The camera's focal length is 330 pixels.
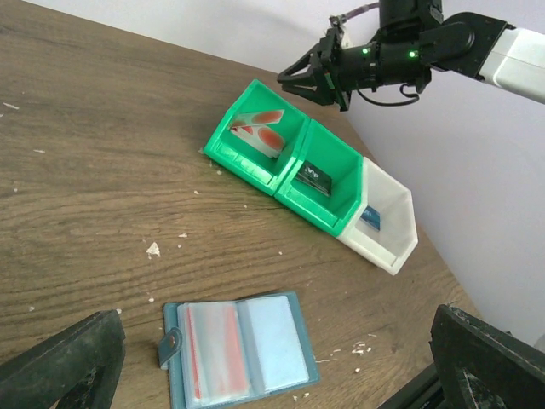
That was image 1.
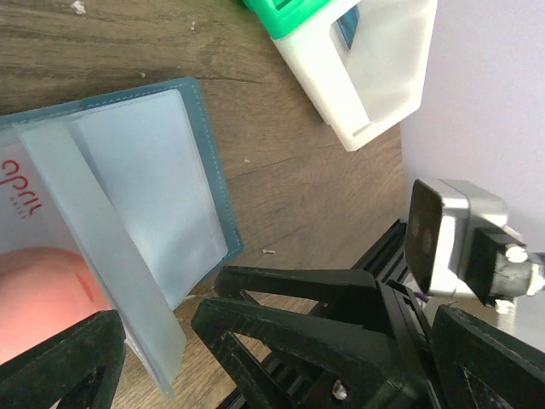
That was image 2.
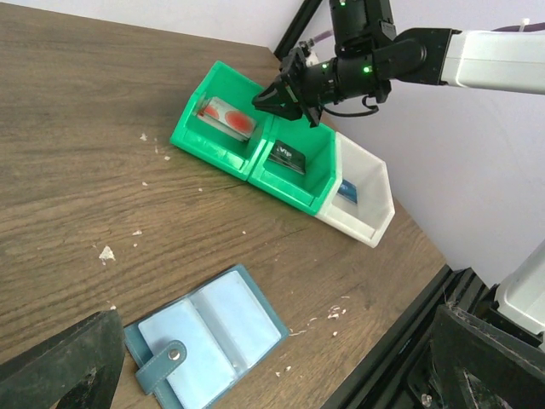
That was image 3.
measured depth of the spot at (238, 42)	827 millimeters
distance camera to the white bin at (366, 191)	640 millimeters
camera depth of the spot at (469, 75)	351 millimeters
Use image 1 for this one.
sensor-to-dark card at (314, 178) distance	623 millimeters
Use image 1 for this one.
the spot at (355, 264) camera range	550 millimeters
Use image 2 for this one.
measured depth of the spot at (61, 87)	134 millimeters
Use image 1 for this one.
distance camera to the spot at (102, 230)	352 millimeters
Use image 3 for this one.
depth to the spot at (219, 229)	444 millimeters
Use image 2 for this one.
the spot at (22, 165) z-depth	111 millimeters
